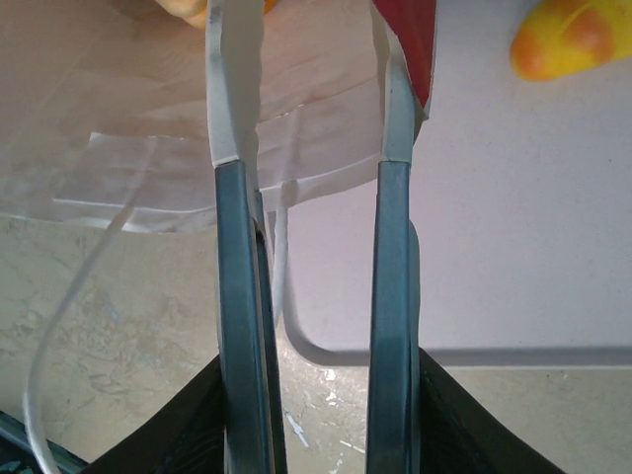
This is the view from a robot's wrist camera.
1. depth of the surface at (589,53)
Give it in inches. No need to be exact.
8 inches.
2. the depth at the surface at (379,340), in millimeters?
77 millimeters.
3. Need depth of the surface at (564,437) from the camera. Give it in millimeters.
260 millimeters.
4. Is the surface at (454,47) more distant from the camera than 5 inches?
Yep.
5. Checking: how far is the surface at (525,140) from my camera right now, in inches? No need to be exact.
10 inches.
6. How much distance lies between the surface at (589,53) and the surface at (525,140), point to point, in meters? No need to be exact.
0.05 meters.
